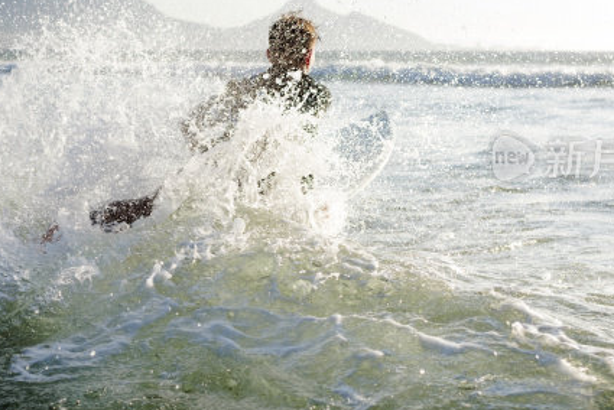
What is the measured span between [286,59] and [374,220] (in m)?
1.70

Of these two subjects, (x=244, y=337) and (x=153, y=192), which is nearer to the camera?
(x=244, y=337)

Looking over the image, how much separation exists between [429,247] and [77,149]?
312 cm

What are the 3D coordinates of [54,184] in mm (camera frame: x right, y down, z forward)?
(-2158, -176, 5957)

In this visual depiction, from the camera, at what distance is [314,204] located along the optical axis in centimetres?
651

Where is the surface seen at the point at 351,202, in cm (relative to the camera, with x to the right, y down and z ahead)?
(46, -3, 757)

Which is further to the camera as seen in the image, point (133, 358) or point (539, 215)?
point (539, 215)

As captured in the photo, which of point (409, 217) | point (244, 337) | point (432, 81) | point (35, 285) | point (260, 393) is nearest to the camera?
point (260, 393)

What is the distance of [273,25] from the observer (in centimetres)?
639

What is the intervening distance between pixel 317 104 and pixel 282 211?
1.01m

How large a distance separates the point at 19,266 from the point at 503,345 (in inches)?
127

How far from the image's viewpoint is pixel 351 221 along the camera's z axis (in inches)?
267

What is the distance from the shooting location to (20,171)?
19.7 ft

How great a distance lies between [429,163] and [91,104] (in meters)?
4.88

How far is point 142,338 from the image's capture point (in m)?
3.89

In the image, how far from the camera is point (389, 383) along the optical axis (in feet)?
11.1

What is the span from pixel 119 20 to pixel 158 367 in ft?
14.4

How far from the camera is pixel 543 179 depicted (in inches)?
347

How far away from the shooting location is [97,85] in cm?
671

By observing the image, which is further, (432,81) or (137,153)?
(432,81)

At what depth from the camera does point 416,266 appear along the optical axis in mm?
5143

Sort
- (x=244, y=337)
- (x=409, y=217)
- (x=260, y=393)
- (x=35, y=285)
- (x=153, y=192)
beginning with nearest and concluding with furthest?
(x=260, y=393), (x=244, y=337), (x=35, y=285), (x=153, y=192), (x=409, y=217)

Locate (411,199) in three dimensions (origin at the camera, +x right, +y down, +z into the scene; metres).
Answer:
(1.06, -0.06, 7.60)
